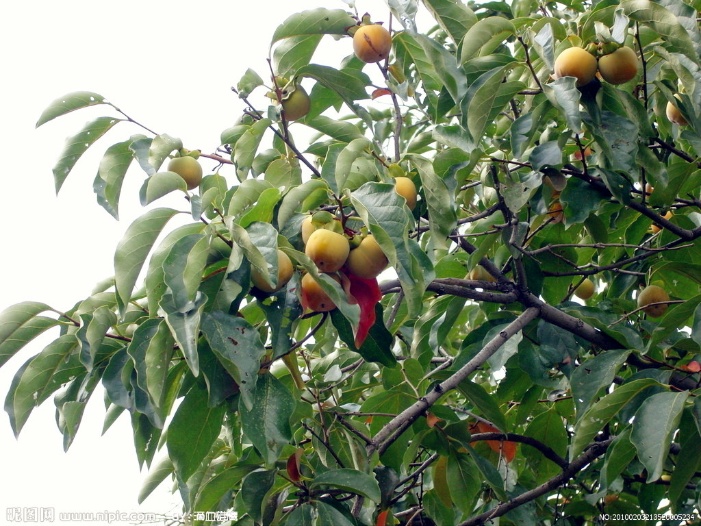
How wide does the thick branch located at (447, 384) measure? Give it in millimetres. 14 mm
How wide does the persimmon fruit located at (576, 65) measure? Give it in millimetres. 52 mm
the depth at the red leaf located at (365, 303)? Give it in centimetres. 108.8 cm
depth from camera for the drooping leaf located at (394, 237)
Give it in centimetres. 100.5 cm
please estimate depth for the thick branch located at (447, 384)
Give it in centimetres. 124.0 cm
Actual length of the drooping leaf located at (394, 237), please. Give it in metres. 0.143 m
